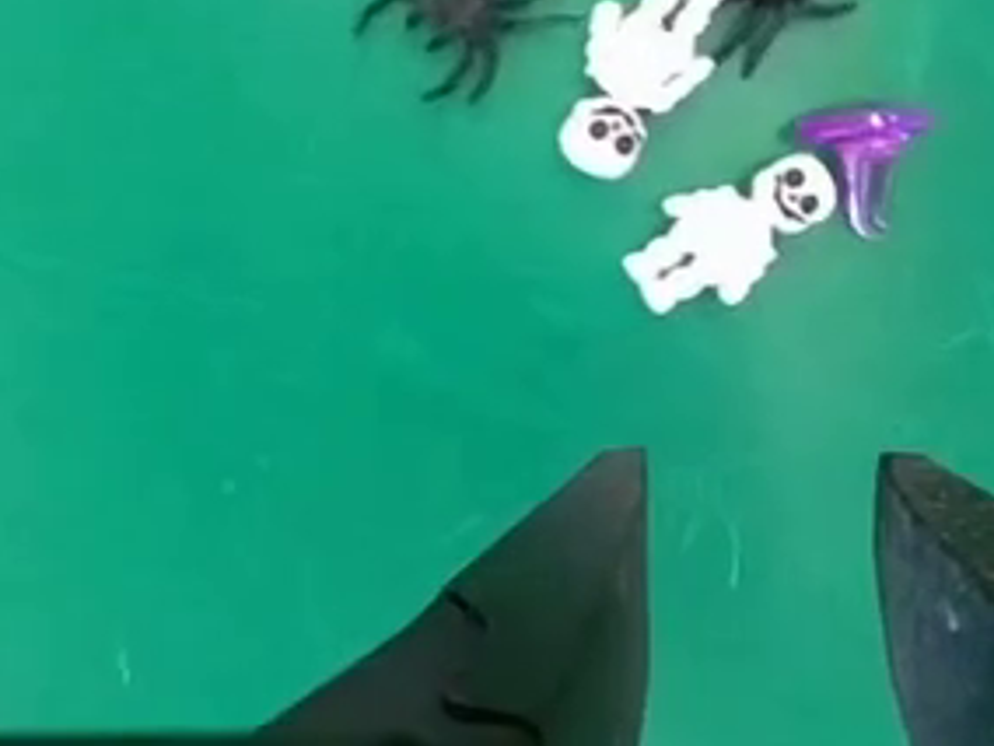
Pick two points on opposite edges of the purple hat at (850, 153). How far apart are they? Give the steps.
Actual size ≈ 1.9 cm
Edge pixels: (792, 128), (891, 172)
Size in pixels = √((891 - 792)² + (172 - 128)²) = 108 px
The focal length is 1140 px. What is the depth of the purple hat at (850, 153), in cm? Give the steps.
Distance = focal length × actual size / size in pixels = 1140 × 1.9 / 108 = 20.1 cm
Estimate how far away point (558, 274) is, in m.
0.18
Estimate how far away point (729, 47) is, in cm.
18.6
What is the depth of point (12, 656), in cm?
17.6
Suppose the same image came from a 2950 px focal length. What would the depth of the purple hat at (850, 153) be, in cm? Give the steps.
Distance = focal length × actual size / size in pixels = 2950 × 1.9 / 108 = 51.9 cm
